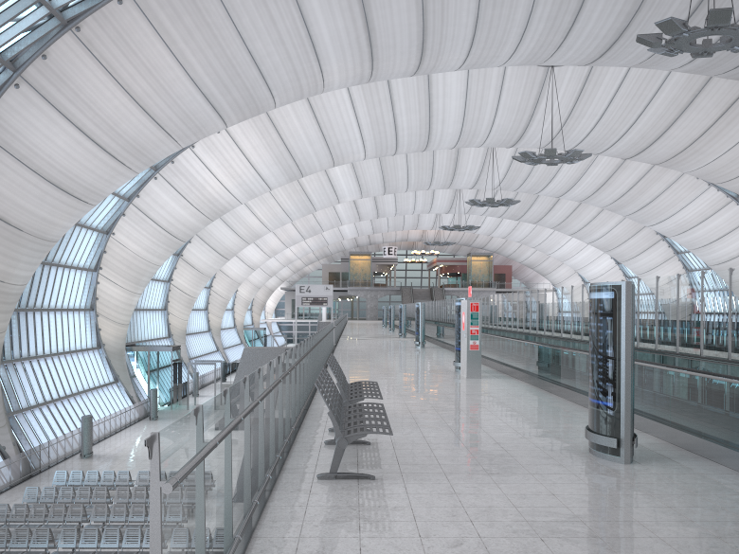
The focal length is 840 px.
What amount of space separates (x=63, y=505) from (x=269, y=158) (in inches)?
1072

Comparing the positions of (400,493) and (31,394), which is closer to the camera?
(400,493)

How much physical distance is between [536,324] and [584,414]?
12.0 meters

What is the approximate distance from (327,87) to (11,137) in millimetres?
12364

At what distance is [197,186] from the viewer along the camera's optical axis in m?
47.3

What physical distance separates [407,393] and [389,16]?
17.7 metres

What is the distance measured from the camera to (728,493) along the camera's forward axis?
718cm

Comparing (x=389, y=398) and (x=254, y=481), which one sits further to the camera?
(x=389, y=398)

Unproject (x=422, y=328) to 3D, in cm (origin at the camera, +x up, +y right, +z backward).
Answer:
(-212, 217, -3465)

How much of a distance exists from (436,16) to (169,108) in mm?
10012

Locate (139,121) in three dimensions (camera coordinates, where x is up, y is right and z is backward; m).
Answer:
(5.53, -8.20, -30.24)

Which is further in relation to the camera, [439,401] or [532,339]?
[532,339]

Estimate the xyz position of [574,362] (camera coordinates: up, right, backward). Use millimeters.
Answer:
(-1503, 3611, -14732)

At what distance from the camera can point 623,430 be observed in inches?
337

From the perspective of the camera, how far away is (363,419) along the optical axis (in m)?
8.45

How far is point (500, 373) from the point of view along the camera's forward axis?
20.9 meters

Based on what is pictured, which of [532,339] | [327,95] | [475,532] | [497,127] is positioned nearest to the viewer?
[475,532]

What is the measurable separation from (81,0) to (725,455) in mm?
23303

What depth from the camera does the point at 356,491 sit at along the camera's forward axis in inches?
282

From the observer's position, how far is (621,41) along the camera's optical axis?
107ft

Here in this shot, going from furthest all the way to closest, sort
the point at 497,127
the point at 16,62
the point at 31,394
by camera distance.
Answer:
the point at 497,127, the point at 31,394, the point at 16,62

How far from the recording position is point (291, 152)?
4791cm

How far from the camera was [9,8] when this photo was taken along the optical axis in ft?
77.8
